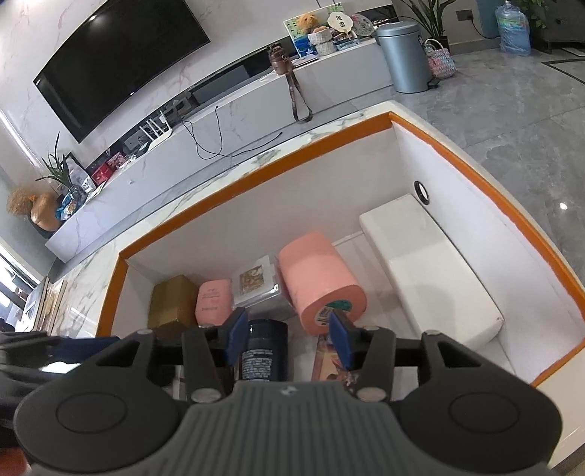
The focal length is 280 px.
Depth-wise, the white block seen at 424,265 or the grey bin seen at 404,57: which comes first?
the white block

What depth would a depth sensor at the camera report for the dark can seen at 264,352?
211 millimetres

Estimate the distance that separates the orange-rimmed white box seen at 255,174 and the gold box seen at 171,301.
146 millimetres

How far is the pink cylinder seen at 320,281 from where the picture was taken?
206 millimetres

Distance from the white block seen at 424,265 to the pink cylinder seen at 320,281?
83 millimetres

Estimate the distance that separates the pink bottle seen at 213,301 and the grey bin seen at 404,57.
1533 millimetres

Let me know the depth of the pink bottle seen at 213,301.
253 millimetres

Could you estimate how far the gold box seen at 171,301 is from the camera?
254 millimetres

